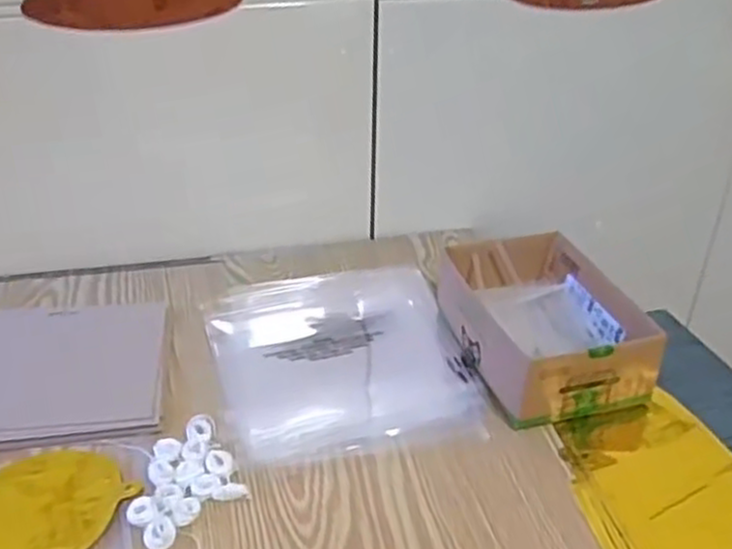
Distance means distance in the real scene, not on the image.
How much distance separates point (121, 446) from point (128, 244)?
0.318m

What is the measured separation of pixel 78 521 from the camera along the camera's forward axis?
1.673ft

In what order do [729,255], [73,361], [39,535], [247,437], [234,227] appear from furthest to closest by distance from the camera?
[729,255] > [234,227] > [73,361] > [247,437] > [39,535]

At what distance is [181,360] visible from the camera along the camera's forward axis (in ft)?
2.199

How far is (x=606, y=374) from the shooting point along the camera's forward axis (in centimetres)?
59.5

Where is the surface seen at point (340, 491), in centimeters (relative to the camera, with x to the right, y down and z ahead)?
(-1.9, 15.9, 54.3)

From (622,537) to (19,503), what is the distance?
0.425m

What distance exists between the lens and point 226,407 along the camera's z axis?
1.984 ft

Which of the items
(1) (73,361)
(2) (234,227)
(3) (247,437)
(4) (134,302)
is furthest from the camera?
(2) (234,227)

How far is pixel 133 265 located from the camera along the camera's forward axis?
2.719 ft

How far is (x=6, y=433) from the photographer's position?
1.930 feet

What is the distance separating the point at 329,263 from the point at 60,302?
0.288 metres

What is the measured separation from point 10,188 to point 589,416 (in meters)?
0.609

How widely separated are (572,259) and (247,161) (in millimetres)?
367

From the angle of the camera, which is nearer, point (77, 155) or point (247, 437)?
point (247, 437)

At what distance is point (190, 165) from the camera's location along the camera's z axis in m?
0.815

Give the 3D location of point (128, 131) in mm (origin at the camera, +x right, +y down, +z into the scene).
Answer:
(-252, -151, 779)

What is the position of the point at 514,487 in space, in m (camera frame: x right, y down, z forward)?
(0.109, 0.157, 0.551)

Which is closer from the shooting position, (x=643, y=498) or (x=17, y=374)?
(x=643, y=498)

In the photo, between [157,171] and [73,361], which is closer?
[73,361]

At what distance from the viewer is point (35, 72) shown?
713 mm

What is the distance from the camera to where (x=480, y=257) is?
2.374ft

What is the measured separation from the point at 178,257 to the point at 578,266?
439mm
